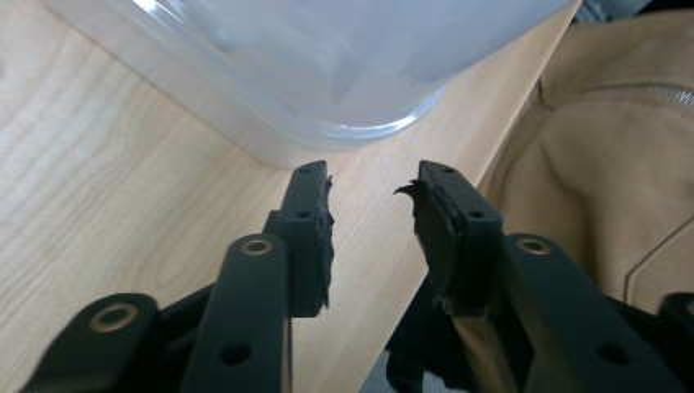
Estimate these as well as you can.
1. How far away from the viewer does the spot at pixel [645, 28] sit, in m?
0.303 m
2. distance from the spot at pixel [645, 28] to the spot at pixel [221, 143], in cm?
36.1 cm
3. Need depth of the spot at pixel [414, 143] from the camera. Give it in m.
0.233 m
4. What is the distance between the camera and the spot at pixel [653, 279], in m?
0.198 m
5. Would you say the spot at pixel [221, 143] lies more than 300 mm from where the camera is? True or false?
false
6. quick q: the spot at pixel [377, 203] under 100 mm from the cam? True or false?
false
